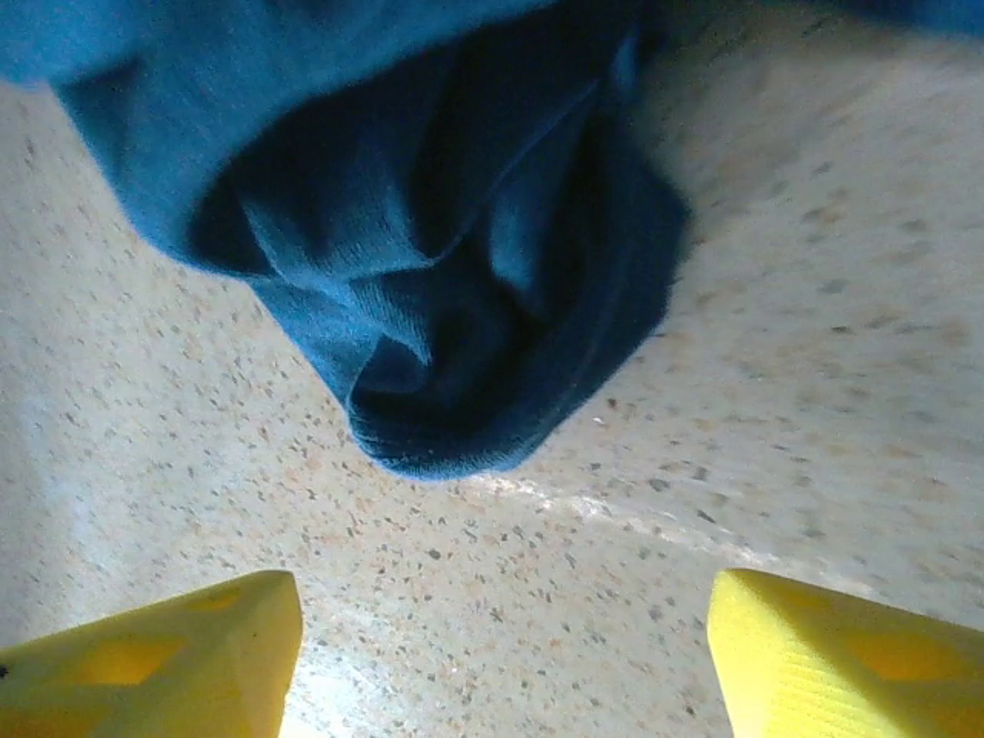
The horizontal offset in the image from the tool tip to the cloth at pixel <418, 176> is 12 mm to the left.
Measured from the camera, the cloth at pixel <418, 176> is 80 mm away.
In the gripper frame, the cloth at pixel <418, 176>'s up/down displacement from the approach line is 61 mm up.
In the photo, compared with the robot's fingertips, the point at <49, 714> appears lower.
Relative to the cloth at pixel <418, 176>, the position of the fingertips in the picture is lower.
